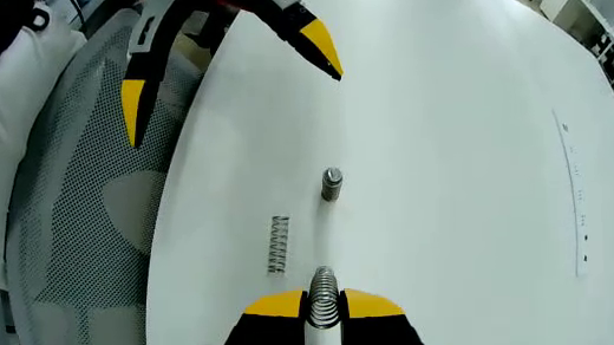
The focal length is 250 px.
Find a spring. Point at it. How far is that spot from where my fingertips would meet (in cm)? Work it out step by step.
Where the fingertips would meet: pixel (332, 289), depth ≈ 12.5 cm
Spring: pixel (280, 223), depth ≈ 22.7 cm
Ahead = object depth − fingertip depth = 22.7 − 12.5 = 10.2 cm
Right of the fingertips ≈ -4.6 cm
Down from the fingertips ≈ -1.7 cm
Total distance = √(ahead² + right² + down²) = √(10.2² + (-4.6)² + (-1.7)²) = 11.3 cm
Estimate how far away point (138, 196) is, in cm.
23.3
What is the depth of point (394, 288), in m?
0.21
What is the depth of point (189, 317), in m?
0.19
